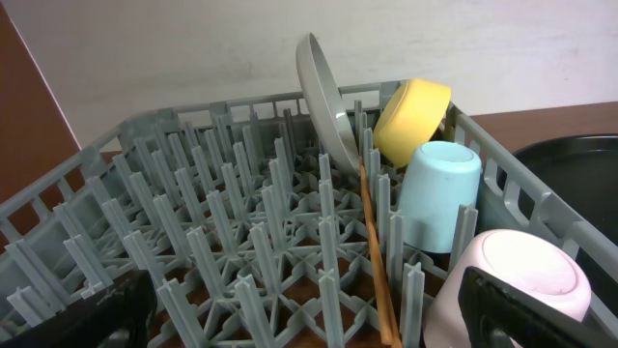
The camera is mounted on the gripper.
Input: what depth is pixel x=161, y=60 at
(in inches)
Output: 22.3 in
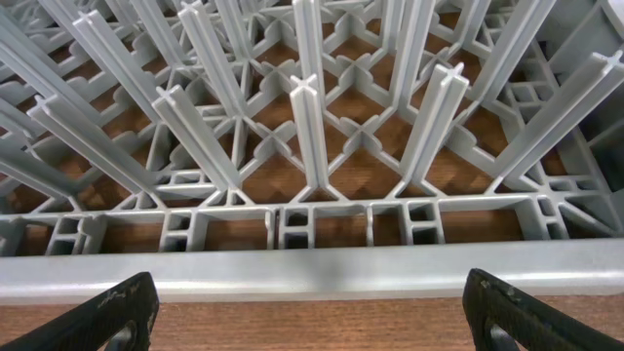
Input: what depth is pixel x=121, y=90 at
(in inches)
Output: 8.8 in
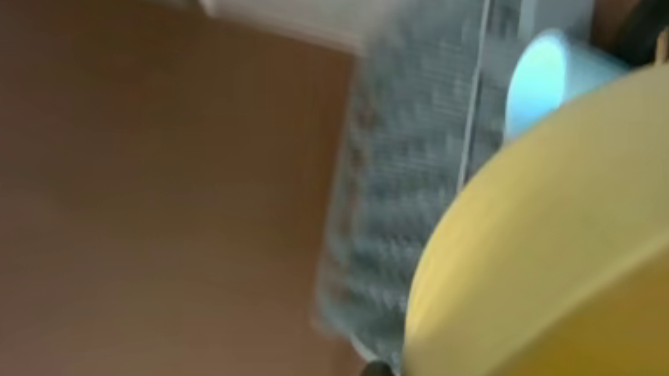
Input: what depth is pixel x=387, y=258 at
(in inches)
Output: 29.2 in
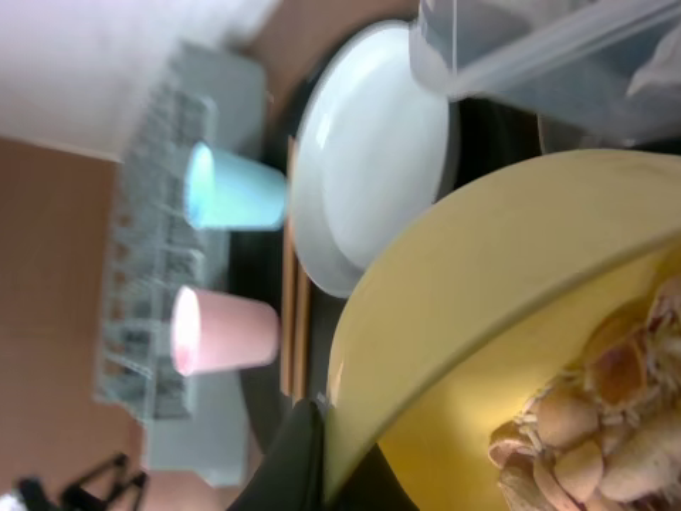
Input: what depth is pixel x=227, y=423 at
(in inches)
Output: 18.8 in
